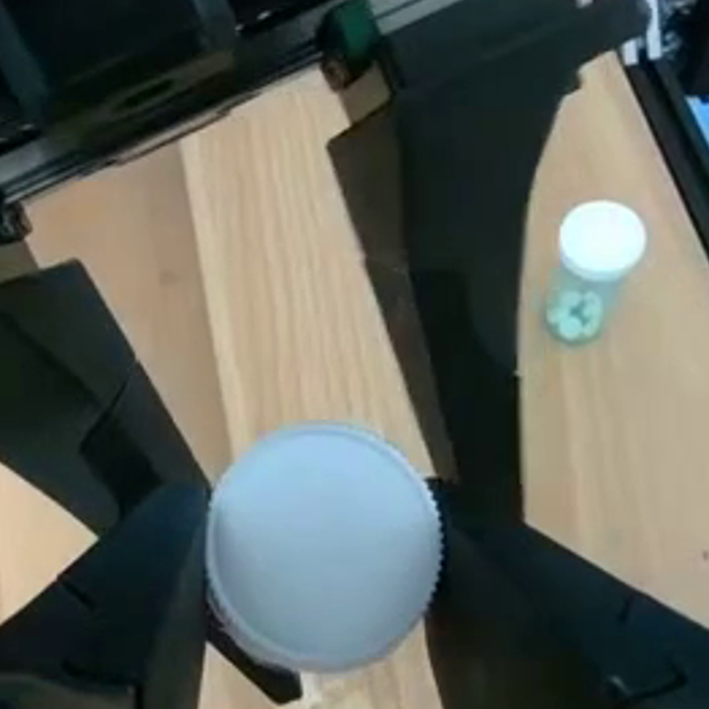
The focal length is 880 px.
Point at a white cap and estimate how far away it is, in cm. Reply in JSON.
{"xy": [315, 550], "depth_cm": 9.7}
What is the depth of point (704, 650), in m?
0.065
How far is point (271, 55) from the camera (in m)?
0.113
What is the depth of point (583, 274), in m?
0.287
